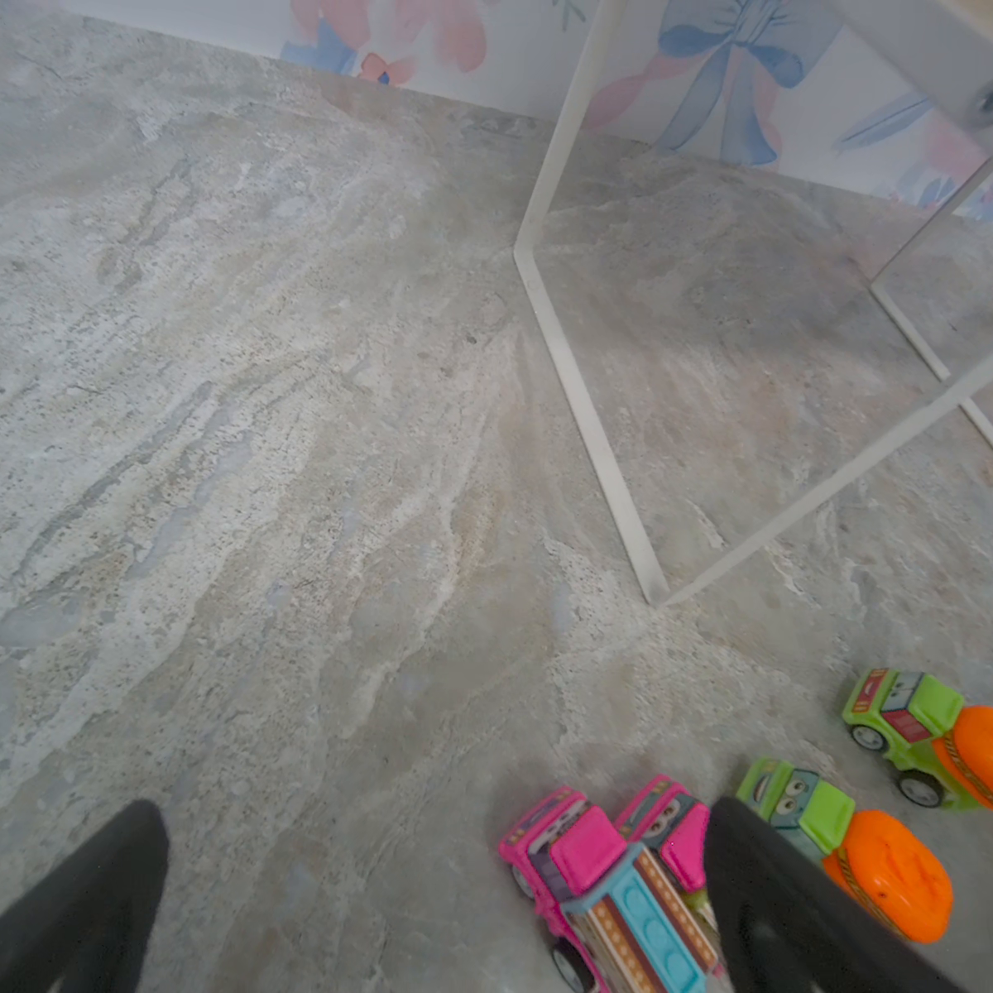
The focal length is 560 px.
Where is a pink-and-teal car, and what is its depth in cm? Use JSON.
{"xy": [633, 942], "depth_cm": 13.6}
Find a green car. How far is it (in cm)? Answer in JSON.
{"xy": [809, 812], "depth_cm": 17.0}
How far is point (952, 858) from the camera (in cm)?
20.5
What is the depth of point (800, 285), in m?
0.387
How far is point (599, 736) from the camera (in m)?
0.195
